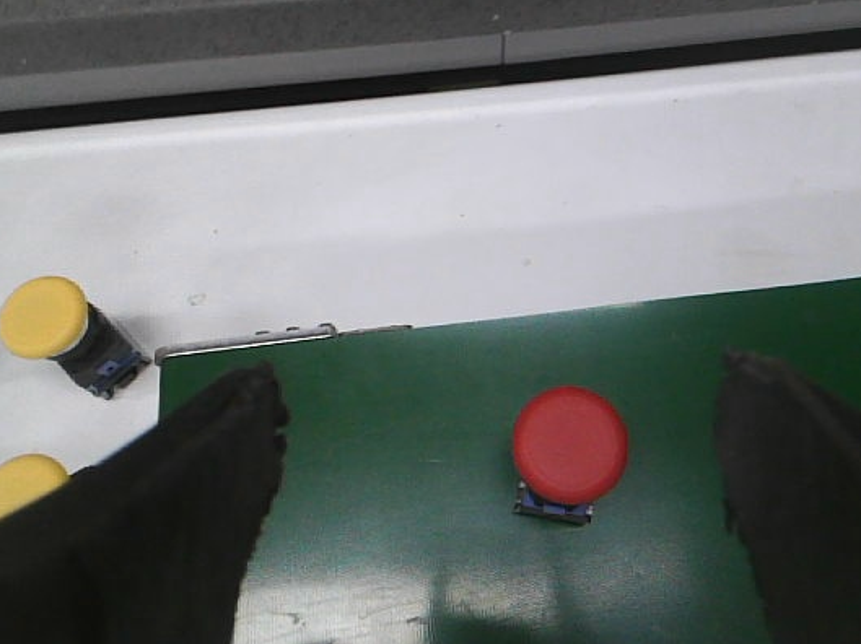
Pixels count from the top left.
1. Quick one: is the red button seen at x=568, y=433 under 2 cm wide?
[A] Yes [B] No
B
